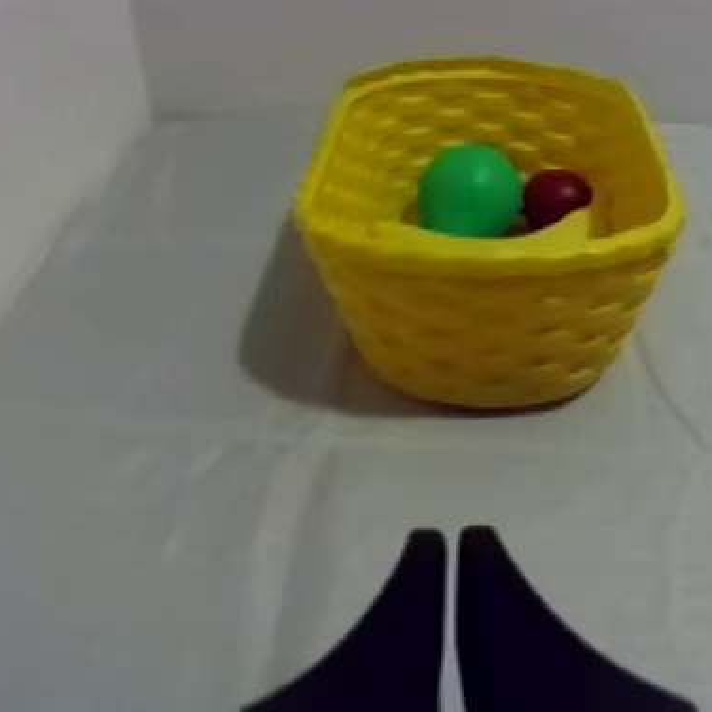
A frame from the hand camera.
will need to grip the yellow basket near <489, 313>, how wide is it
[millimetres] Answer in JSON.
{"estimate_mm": 175}
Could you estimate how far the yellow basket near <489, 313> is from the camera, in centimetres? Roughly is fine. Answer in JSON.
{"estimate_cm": 32}
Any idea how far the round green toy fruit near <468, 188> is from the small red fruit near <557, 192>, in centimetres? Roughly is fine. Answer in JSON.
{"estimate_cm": 6}
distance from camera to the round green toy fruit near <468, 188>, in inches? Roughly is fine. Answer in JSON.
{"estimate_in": 18}
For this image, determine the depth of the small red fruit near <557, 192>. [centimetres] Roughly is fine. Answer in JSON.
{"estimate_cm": 46}
